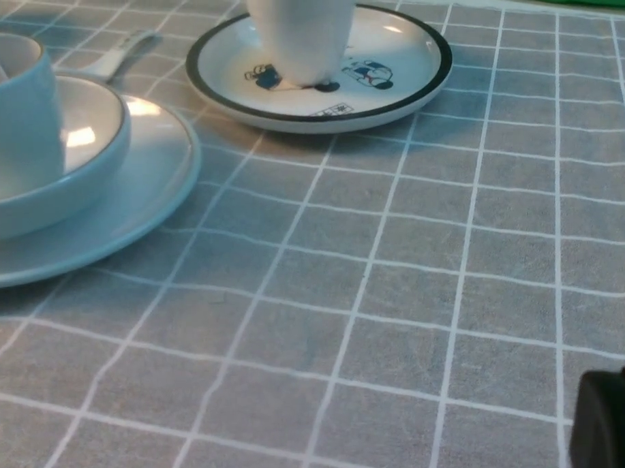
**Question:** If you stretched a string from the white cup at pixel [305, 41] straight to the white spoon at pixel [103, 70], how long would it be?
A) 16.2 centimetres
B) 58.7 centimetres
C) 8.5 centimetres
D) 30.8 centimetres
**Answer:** A

